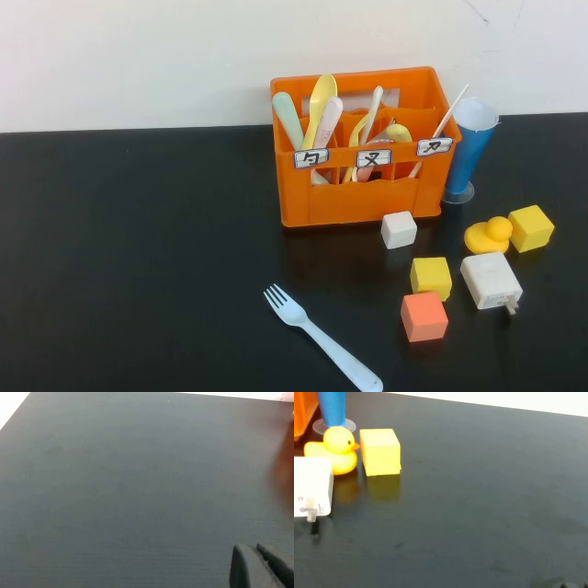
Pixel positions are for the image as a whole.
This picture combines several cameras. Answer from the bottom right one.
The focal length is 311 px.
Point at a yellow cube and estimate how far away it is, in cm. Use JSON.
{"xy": [380, 451], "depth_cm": 33.0}
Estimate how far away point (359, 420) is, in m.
0.444
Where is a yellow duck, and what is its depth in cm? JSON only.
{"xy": [338, 451], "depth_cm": 32.2}
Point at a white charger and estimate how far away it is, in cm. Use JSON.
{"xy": [312, 492], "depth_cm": 27.0}
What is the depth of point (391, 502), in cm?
31.6
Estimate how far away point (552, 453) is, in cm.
45.9
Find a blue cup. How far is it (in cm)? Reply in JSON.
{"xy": [332, 409], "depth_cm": 38.4}
